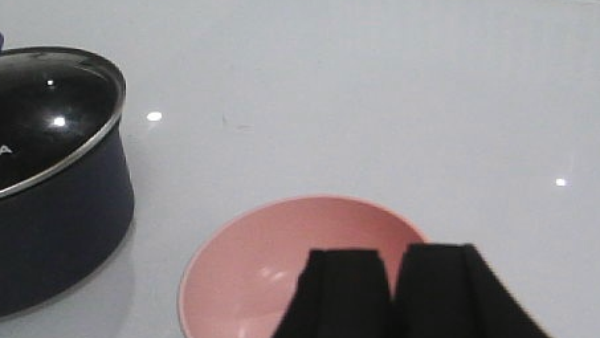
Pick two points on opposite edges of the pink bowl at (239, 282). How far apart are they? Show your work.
True size ≈ 13.0 cm
Edges: (184, 332), (385, 208)
Size in the image = sqrt((385 - 184)^2 + (332 - 208)^2) = 236 px
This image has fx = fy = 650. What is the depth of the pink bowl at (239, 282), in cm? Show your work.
Depth = focal length * true size / size in the image = 650 * 13.0 / 236 = 35.8 cm
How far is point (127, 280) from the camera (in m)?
0.41
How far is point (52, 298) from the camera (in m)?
0.40
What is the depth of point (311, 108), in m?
0.58
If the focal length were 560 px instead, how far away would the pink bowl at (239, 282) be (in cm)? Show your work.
Depth = focal length * true size / size in the image = 560 * 13.0 / 236 = 30.8 cm
